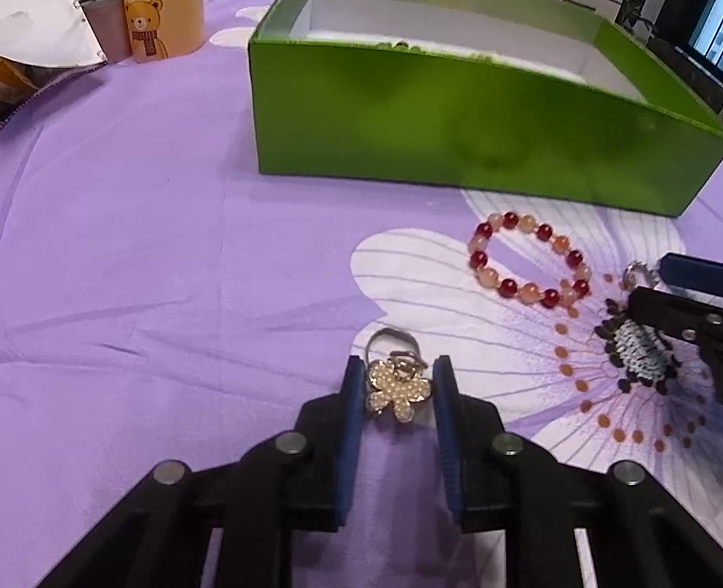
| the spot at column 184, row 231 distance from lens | 17.0 cm |
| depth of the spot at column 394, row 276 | 16.7 cm |
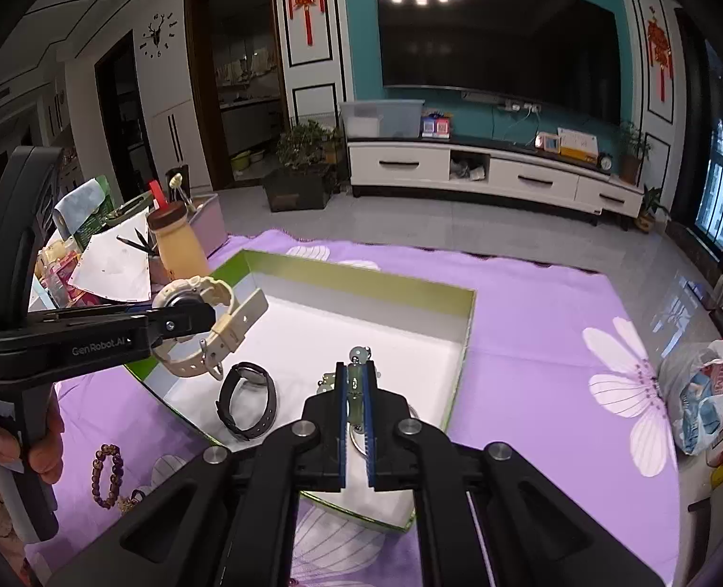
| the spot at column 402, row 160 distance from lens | 158.0 cm |
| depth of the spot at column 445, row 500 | 4.5 cm |
